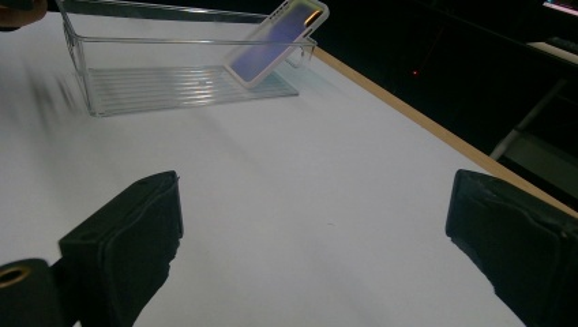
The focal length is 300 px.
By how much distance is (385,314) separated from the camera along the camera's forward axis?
0.649 feet

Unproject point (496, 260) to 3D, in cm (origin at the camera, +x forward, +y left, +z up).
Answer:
(7.2, -5.1, -2.4)

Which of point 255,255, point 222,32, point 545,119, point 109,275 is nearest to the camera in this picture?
point 109,275

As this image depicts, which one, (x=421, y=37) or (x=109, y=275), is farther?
(x=421, y=37)

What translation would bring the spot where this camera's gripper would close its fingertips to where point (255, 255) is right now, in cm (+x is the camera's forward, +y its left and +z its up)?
(9.4, 3.2, -5.8)

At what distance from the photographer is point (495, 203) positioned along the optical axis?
0.232 feet

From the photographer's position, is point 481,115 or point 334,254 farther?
point 481,115

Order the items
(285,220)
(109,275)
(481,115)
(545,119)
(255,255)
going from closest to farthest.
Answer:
1. (109,275)
2. (255,255)
3. (285,220)
4. (545,119)
5. (481,115)

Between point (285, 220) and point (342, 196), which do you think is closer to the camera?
point (285, 220)

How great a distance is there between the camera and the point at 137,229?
0.205 feet

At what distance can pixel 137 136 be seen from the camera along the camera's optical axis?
0.874 feet

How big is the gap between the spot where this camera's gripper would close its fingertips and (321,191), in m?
0.16

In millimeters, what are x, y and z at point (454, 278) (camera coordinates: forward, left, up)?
(235, -132, -92)

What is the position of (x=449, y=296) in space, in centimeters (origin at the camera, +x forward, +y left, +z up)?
(22.1, -12.1, -10.0)

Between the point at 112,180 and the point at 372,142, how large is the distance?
0.920 ft

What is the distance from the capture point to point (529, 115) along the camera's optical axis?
1.29m

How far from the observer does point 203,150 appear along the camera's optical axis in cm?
27.6

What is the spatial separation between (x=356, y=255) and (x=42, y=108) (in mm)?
299

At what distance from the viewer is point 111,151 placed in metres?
0.24

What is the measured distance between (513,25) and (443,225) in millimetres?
1313

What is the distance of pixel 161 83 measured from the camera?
341 millimetres

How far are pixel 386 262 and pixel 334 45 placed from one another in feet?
5.53

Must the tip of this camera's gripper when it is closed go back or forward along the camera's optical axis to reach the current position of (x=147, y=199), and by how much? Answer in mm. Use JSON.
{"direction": "back", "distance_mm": 45}

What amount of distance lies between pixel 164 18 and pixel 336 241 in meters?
0.34

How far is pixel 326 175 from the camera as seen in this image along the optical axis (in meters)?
0.29

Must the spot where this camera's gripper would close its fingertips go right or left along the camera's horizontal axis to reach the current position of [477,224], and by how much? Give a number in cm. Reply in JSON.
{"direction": "right", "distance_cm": 4.0}

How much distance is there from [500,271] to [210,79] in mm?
367
